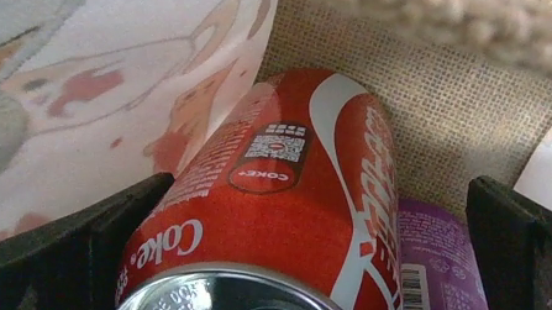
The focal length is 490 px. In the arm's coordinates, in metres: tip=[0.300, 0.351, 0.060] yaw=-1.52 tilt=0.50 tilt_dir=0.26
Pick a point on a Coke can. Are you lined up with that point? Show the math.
Coke can: pixel (259, 301)
Spot straight below the gripper: (331, 181)
Gap right in the picture ≈ -0.005 m
Gap up in the picture ≈ 0.008 m (as if seen from straight overhead; perspective puts the point's pixel below the landing spot)
Picture right, in the arm's axes = (cos(yaw), sin(yaw)) = (cos(-1.52), sin(-1.52)) = (0.051, -0.999)
Picture up, in the arm's axes = (-sin(yaw), cos(yaw)) = (0.999, 0.051)
Move = gap right × picture right + gap up × picture up = -0.005 × (0.051, -0.999) + 0.008 × (0.999, 0.051) = (0.008, 0.005) m
Goal = tip + move = (0.300, 0.351) + (0.008, 0.005) = (0.308, 0.356) m
Distance to move = √(0.008² + 0.005²) = 0.009 m
Lined up (within 0.02 m)? 0.009 < 0.02, so yes
